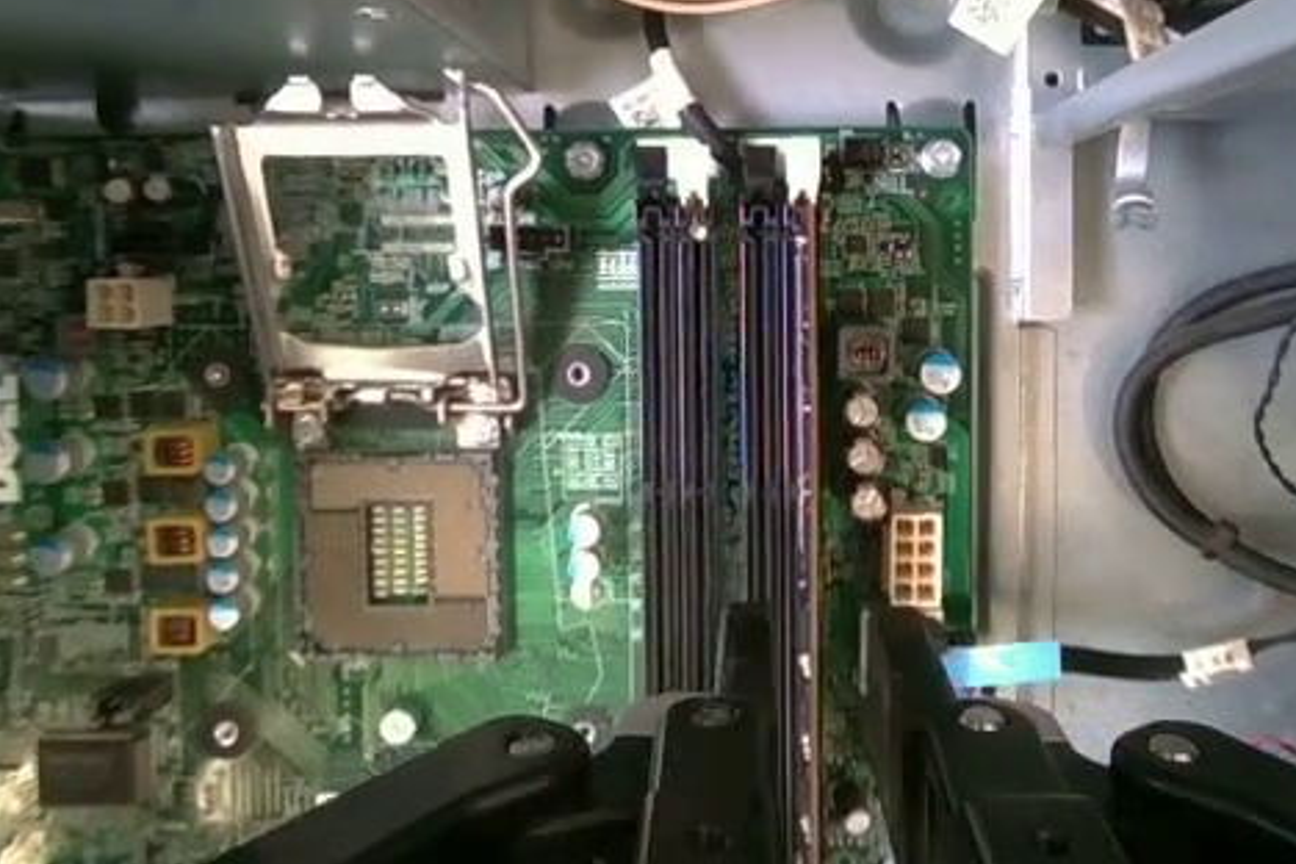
Question: Should the camera swing left or right to bring the open processor socket toward the centre of the view?
Answer: Left

Question: Which side edge of the image is the open processor socket not close to, left or right?
Answer: Right

